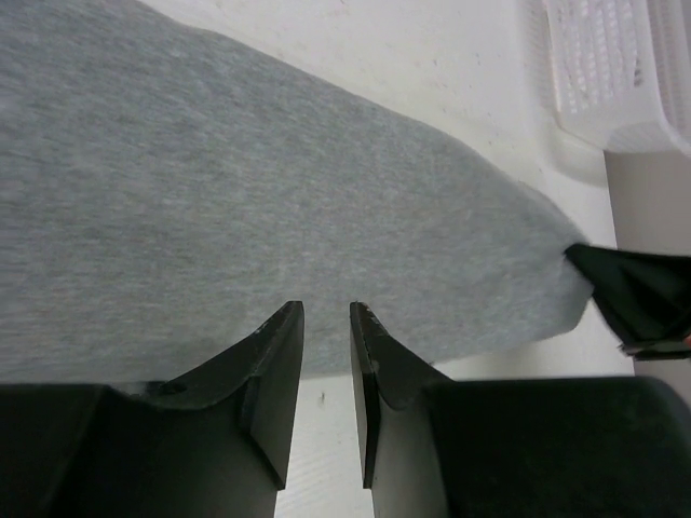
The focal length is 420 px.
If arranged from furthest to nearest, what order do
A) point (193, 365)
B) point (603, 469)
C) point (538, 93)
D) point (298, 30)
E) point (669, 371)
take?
point (669, 371) → point (538, 93) → point (298, 30) → point (193, 365) → point (603, 469)

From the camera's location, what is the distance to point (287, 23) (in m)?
0.253

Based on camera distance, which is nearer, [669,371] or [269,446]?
[269,446]

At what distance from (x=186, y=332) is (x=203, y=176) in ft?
0.244

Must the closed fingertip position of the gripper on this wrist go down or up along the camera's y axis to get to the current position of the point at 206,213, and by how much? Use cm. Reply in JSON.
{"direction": "up", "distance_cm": 4.1}

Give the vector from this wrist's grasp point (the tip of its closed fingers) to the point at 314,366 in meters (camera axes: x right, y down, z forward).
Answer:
(-0.008, 0.040, 0.087)

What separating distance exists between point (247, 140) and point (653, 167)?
0.656m

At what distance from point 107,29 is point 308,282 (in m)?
0.151

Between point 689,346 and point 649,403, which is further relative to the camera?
point 689,346

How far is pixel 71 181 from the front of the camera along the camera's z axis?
6.67 inches

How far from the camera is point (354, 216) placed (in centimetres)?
25.5

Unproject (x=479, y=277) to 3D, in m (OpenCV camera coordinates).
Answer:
(0.103, 0.009, 0.305)

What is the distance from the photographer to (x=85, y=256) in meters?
0.170

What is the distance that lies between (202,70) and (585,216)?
0.513 meters

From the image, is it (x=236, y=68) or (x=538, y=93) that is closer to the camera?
(x=236, y=68)

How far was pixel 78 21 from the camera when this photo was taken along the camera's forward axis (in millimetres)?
178

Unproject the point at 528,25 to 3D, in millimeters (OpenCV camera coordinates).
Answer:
(223, -280, 486)

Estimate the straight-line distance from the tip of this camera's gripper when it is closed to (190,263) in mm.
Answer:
81

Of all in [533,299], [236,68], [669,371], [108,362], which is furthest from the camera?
[669,371]

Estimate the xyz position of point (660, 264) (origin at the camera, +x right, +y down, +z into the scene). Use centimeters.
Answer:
(22.5, 0.0, 29.0)

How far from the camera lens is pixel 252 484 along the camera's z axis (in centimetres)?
7.7

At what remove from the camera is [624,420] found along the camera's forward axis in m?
0.031

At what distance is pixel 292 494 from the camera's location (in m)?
0.222

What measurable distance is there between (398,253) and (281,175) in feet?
0.307

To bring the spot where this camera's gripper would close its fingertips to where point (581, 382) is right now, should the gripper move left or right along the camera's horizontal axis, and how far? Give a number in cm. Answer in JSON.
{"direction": "right", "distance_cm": 2.4}

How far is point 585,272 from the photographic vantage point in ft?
0.978

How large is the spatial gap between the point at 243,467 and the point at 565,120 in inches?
22.35
